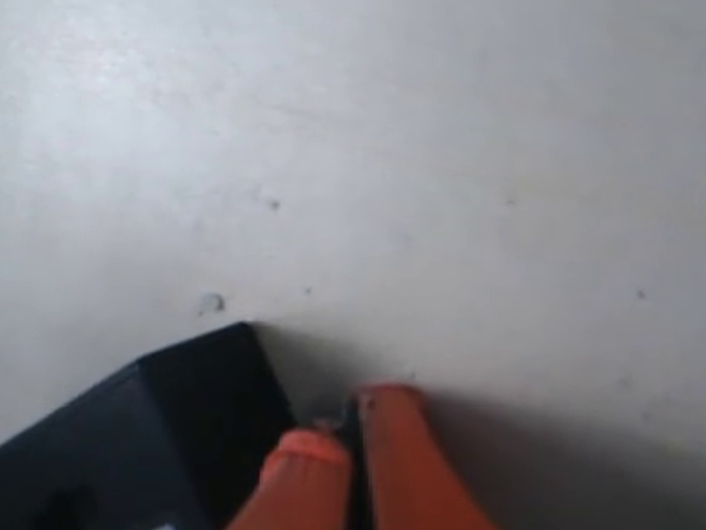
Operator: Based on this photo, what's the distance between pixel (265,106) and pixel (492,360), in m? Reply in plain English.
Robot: They're about 0.048 m apart.
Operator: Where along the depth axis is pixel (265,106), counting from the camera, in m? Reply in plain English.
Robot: Approximately 0.128 m.
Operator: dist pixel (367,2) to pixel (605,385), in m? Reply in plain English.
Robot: Roughly 0.057 m.
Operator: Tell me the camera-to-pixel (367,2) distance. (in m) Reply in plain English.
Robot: Around 0.117 m.
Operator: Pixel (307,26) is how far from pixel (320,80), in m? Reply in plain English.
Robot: I'd say 0.008 m.
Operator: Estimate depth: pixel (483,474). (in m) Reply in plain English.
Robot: Looks like 0.118 m.
